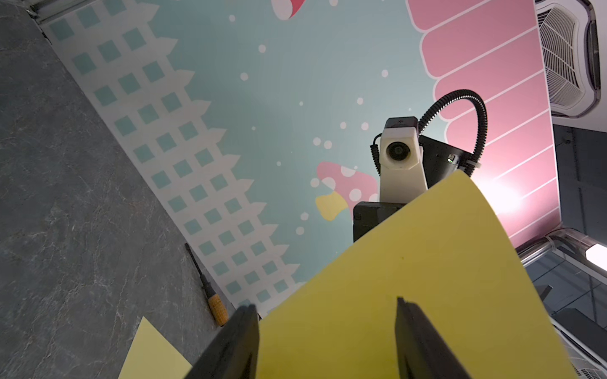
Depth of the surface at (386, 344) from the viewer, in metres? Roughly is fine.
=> 0.10m or so.
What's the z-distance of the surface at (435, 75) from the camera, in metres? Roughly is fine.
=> About 0.62m.
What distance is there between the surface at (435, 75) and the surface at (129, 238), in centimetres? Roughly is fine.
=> That's roughly 67cm.
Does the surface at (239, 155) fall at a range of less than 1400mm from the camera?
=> Yep
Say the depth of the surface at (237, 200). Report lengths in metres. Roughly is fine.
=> Close to 0.66m.
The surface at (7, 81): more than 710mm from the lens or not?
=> Nope
